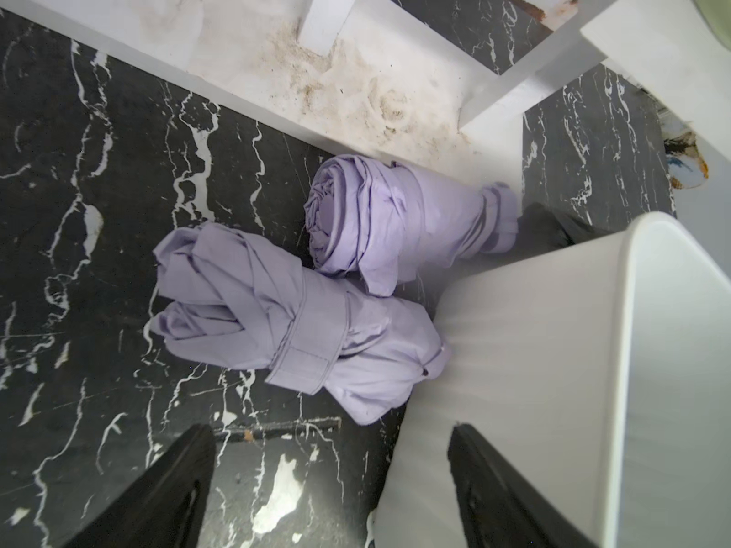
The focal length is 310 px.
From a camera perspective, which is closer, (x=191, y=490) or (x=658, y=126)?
(x=191, y=490)

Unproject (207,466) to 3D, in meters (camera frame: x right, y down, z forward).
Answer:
(-0.048, 0.055, 0.090)

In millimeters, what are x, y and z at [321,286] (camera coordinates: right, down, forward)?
(-24, 6, 164)

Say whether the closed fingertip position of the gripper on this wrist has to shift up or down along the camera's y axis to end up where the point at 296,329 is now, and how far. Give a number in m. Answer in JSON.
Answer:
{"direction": "up", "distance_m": 0.023}

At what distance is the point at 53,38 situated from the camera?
0.501ft

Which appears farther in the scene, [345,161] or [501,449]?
[345,161]

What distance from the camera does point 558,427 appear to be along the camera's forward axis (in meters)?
0.129

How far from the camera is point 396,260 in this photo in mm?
210

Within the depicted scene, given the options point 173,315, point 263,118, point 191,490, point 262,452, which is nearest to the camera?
point 191,490

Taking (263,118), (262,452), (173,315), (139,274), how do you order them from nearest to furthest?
1. (173,315)
2. (139,274)
3. (262,452)
4. (263,118)

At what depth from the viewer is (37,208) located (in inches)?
5.57

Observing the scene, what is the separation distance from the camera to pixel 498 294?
0.191m

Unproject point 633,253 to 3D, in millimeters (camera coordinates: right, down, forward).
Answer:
(109, -8, 139)

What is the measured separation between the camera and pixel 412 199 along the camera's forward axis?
0.200 metres

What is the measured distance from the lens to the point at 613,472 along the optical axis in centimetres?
11.1

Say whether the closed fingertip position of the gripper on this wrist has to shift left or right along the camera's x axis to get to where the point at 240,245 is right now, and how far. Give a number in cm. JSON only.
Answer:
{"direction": "left", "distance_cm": 5.0}

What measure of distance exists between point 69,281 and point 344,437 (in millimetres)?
184

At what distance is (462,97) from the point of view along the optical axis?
298mm

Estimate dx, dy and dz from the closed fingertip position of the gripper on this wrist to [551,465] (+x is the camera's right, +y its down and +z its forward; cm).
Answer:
(7.9, 1.9, 2.9)

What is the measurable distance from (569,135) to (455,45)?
0.620 ft

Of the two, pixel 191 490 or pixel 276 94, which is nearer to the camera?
pixel 191 490

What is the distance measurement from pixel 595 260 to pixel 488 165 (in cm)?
17.8

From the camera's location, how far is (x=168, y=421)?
160 mm

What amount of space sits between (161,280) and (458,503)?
129 millimetres

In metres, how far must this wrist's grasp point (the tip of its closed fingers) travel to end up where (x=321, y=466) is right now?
0.127

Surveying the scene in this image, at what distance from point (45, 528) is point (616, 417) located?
0.805ft

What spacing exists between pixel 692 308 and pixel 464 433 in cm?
20.9
